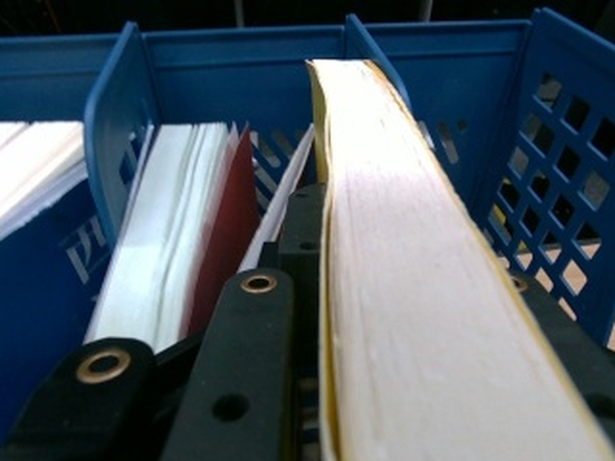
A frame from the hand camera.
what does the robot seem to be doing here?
it looks like it's putting a book into a divided rack or taking one out.
How far is the red cover near (225, 235) from me, looking through this camera?
12.8 cm.
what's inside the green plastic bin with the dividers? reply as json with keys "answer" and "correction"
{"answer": "books or stacks of paper standing upright", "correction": "the bin is blue, not green"}
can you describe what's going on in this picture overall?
a dark gripper is in front of a blue plastic bin with dividers and holes in its sides. a thick book with cream pages and yellowish cover edges sticks up close to the camera, and more books or papers stand in the bin's other slots.
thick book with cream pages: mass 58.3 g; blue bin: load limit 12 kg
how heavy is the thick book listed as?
58.3 g
